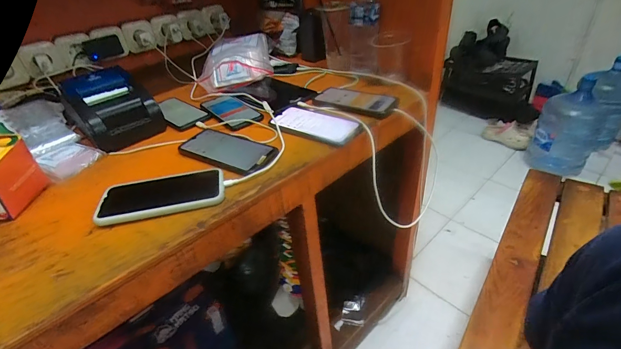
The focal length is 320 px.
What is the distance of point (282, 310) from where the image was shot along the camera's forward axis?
1033mm

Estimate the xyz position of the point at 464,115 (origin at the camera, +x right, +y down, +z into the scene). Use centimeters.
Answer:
(100.7, -38.3, 210.4)

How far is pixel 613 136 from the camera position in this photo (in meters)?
1.84

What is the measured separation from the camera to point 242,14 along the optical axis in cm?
100.8

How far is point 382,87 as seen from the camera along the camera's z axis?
708 millimetres

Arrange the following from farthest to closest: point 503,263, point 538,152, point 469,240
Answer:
point 538,152 > point 469,240 > point 503,263

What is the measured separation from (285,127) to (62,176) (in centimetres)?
38.9

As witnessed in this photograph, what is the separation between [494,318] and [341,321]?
488mm

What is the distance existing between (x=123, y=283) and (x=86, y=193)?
0.713 ft

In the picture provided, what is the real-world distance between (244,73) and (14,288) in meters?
0.61

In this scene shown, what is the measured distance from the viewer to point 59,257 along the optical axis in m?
0.40

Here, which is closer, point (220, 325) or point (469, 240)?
point (220, 325)

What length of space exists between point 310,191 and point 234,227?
0.482ft

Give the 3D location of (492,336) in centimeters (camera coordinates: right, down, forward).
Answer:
(36.1, 32.1, 64.1)

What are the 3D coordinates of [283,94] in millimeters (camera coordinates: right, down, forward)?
(-69, -205, 824)

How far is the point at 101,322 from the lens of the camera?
0.37 meters

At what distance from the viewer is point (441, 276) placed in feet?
4.24

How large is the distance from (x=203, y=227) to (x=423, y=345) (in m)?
1.02

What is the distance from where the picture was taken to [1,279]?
377 millimetres

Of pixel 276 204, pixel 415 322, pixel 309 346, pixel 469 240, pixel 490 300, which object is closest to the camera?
pixel 276 204

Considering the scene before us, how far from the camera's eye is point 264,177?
50.1 cm

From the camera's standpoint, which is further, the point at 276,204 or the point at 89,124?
the point at 89,124

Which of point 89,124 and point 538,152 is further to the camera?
point 538,152
